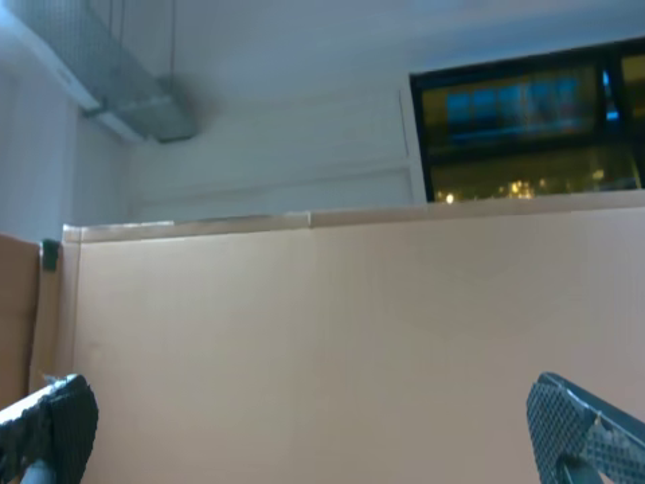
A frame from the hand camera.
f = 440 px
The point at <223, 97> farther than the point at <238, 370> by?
7.4 feet.
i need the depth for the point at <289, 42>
8.7 feet.
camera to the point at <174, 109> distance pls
9.2 feet.
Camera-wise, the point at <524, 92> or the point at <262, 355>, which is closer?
The point at <262, 355>.
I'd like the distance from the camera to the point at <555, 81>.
8.8 feet.
